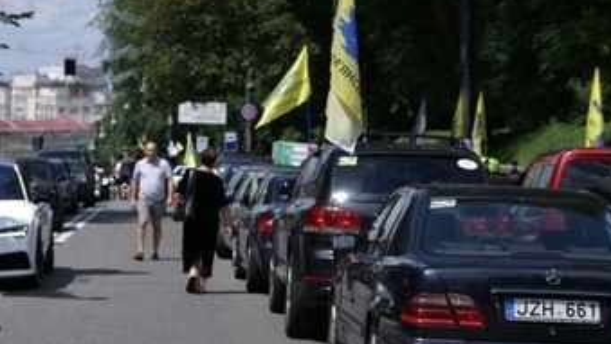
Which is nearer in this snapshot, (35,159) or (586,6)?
(586,6)

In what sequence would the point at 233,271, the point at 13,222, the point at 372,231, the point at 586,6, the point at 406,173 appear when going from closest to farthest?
the point at 372,231
the point at 406,173
the point at 13,222
the point at 233,271
the point at 586,6

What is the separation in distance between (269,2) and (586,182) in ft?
133

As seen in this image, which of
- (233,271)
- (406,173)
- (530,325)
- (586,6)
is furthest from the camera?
(586,6)

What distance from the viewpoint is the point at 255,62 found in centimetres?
6172

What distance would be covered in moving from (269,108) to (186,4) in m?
34.7

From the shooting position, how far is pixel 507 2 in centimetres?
3896

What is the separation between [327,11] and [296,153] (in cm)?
1288

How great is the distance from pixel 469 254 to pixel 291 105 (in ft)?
55.5

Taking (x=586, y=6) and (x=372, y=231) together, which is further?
(x=586, y=6)

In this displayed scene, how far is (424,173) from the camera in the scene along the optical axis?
1569cm

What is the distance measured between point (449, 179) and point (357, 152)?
805mm

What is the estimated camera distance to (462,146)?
16.9m

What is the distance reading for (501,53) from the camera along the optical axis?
39267 millimetres

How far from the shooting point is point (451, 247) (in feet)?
35.0

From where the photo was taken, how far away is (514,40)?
1521 inches

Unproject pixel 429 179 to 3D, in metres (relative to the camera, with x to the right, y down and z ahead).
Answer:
(1.03, 0.06, 15.63)

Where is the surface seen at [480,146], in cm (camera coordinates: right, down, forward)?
(344, -50, 3728)

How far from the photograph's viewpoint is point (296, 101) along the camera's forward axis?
2756 centimetres

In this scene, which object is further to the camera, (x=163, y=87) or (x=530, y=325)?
(x=163, y=87)

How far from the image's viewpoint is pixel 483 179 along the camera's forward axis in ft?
51.6

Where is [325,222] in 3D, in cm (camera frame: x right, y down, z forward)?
(16, 42, 1559)

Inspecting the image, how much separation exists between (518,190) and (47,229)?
13.2 metres
